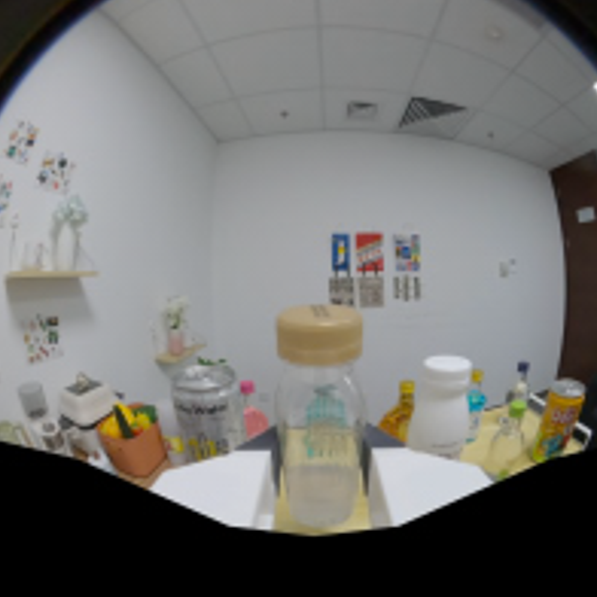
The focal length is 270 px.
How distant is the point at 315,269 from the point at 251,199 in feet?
2.53

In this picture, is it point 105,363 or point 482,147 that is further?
point 482,147

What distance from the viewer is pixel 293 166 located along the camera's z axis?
1.97m

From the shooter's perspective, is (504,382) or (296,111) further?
(504,382)

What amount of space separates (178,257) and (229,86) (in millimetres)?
1193

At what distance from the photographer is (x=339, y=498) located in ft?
0.35

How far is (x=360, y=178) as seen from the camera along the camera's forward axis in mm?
1921

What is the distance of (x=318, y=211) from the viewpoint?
6.461 ft

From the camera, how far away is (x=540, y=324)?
5.855 feet

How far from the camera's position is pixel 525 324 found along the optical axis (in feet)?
5.93

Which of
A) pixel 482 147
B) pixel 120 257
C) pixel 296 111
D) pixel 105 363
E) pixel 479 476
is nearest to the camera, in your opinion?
pixel 479 476

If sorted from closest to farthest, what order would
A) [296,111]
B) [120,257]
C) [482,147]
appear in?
1. [120,257]
2. [296,111]
3. [482,147]

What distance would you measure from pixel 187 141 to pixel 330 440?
198.2 cm

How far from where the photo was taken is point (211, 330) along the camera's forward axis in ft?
6.71

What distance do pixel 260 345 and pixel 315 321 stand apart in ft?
6.64

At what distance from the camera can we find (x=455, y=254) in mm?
1866

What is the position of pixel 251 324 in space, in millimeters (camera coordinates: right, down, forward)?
(-372, 204, 2064)

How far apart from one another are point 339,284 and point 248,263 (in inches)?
28.51

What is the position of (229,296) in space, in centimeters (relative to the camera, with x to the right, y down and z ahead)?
(-54.6, -1.1, 207.2)

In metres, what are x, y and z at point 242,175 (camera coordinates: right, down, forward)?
(-0.481, -1.026, 2.021)

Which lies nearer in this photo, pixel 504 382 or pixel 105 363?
pixel 105 363

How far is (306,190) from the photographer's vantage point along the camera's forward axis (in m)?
1.97

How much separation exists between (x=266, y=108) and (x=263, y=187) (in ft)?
2.17
